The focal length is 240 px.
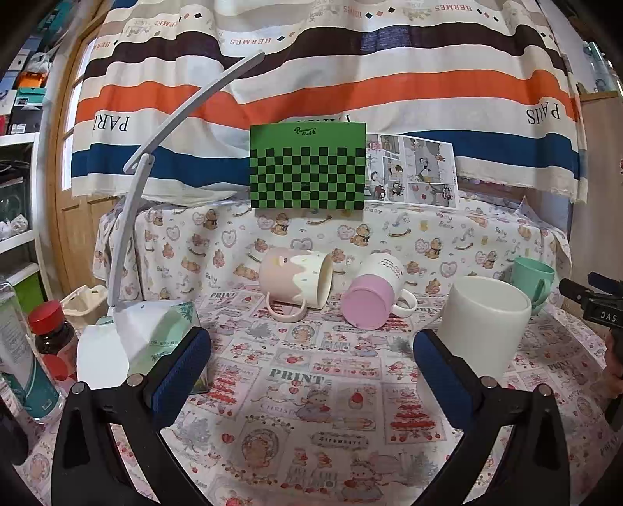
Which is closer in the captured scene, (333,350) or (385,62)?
(333,350)

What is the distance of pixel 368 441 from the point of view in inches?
5.57

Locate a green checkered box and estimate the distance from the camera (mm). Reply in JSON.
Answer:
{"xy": [308, 169], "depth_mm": 330}

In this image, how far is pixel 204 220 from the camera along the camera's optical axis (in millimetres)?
396

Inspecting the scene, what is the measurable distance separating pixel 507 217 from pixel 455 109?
263mm

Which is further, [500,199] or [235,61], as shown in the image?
[500,199]

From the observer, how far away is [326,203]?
346 mm

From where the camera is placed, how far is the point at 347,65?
359 mm

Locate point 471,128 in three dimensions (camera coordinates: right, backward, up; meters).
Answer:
(0.342, -0.364, 0.279)

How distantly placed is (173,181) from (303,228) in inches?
10.12

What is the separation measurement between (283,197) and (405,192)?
9.70 inches

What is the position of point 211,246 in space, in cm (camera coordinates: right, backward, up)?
(-18.0, -41.2, 2.6)

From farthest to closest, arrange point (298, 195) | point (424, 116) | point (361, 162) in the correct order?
point (424, 116) → point (298, 195) → point (361, 162)

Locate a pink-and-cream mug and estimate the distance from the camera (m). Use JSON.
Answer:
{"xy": [296, 282], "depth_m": 0.317}

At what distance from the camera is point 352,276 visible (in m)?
0.40

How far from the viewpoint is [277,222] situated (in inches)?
15.17

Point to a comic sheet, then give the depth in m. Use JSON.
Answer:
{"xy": [413, 173], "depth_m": 0.434}

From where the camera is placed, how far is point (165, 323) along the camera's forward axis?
0.18 meters

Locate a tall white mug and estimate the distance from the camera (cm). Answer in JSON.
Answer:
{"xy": [485, 327], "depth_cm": 12.3}

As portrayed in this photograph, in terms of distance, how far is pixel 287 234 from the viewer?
1.271 feet

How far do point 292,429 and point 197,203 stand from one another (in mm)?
392
